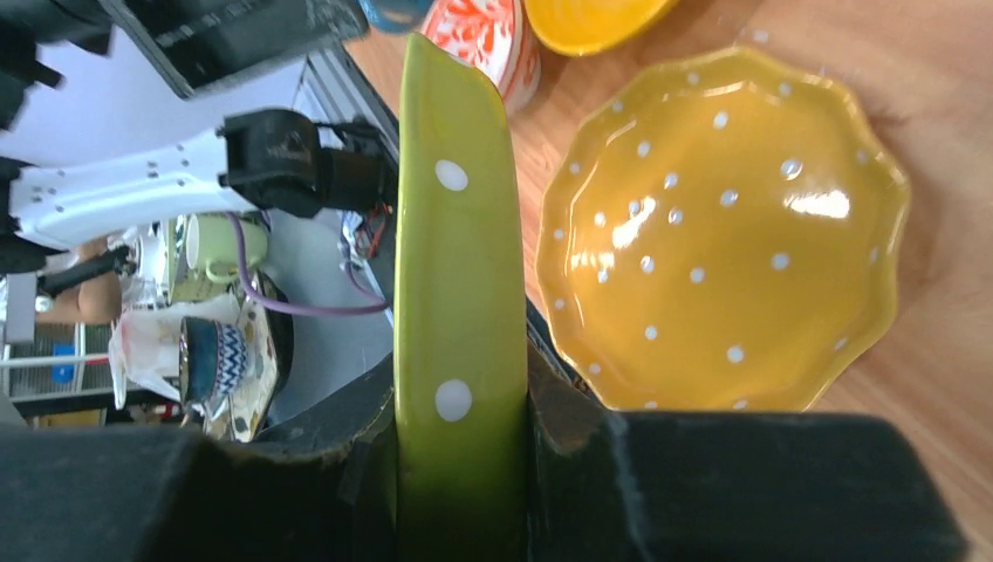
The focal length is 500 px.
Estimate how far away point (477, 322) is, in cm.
9.1
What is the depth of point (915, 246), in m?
0.21
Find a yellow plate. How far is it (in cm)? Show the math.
Position in the image: (728, 193)
Opposite edges: (541, 225), (900, 232)
Size in the image = √((900 - 541)² + (232 - 225)²) = 359 px
Physical size ≈ 18.8 cm
Depth = focal length × physical size / size in the image = 500 × 18.8 / 359 = 26.2 cm
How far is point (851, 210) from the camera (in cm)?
21.2
